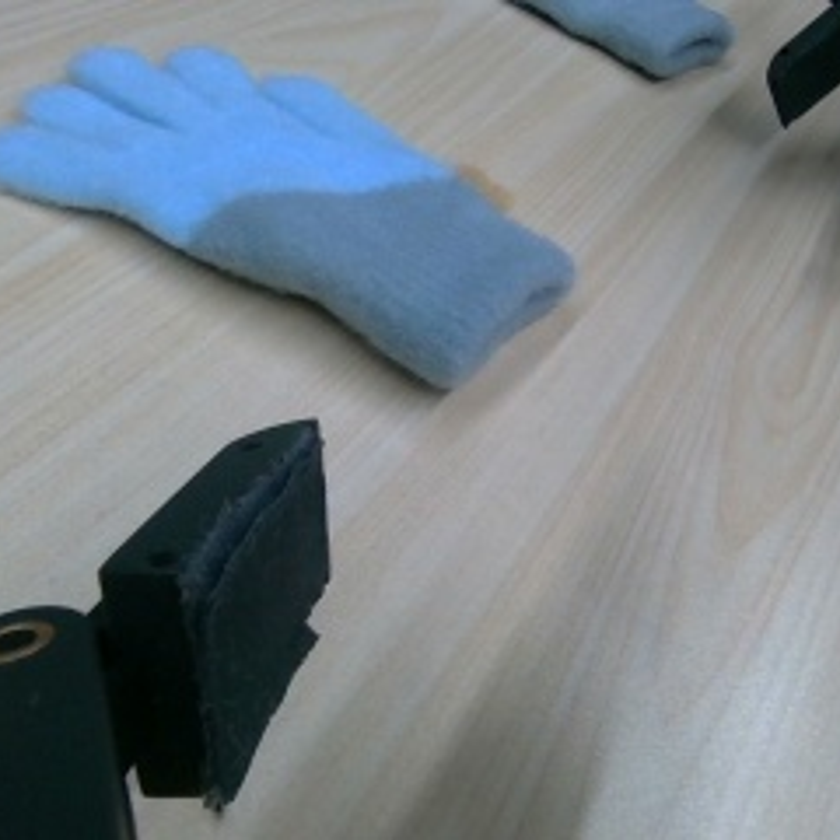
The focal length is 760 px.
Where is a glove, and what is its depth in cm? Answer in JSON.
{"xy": [243, 166], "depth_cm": 17.8}
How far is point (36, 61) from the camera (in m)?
0.199
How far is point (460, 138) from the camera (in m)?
0.229
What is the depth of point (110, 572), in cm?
6.3
